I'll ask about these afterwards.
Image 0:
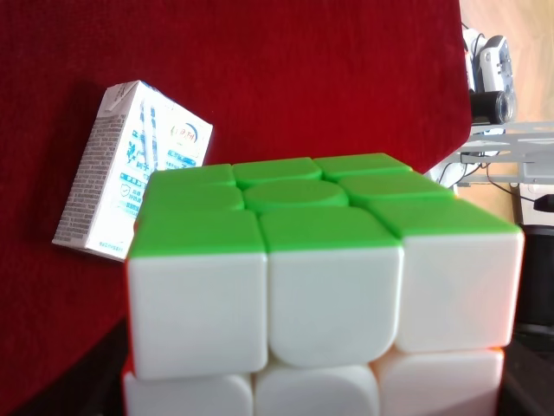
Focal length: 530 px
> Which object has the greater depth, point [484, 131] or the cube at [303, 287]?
point [484, 131]
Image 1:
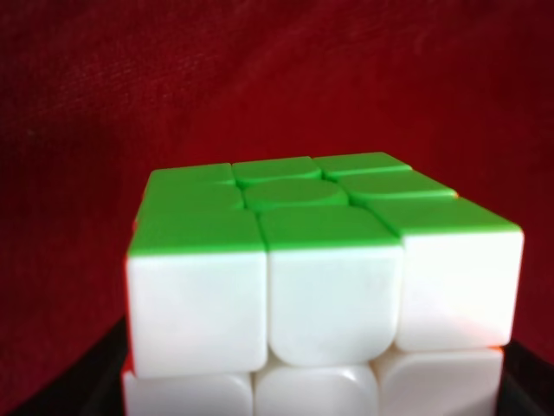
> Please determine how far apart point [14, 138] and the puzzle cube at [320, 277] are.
205 mm
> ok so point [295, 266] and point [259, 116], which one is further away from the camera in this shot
point [259, 116]
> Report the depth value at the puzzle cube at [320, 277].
70 mm
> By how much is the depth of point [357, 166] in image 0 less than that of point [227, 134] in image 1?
133 mm
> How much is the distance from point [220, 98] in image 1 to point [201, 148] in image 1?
24 mm
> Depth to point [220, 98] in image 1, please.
236 mm
